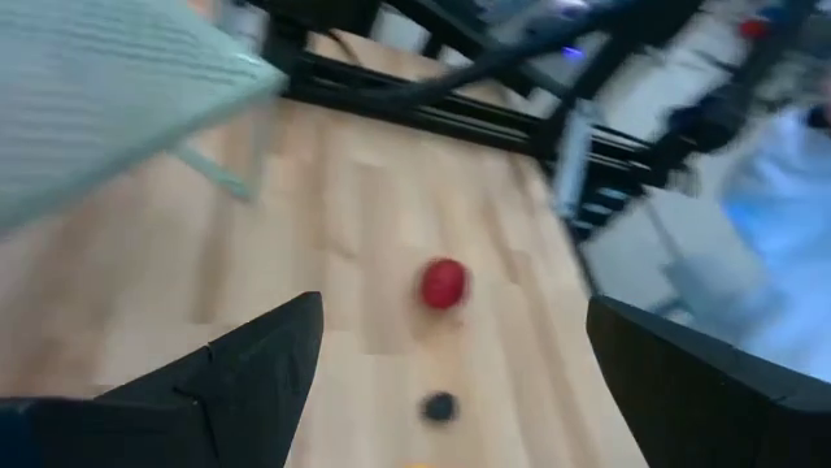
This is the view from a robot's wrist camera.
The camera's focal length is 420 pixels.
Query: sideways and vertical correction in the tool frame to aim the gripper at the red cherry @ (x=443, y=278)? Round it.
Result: Shift 1 centimeter to the right and 10 centimeters down.
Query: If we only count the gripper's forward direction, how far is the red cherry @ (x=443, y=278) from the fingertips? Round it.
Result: 23 centimeters more.
